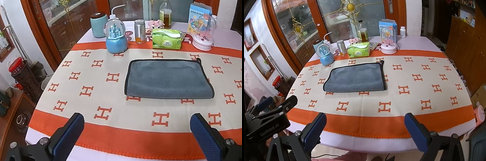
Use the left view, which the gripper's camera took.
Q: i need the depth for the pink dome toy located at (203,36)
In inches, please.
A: 20.8 in
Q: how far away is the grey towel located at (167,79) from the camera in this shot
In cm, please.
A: 43.7 cm
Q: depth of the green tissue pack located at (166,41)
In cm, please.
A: 54.0 cm
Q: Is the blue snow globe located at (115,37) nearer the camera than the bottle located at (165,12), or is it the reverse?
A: the blue snow globe
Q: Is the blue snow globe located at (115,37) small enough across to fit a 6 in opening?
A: yes
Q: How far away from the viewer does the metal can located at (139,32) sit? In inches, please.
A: 23.0 in
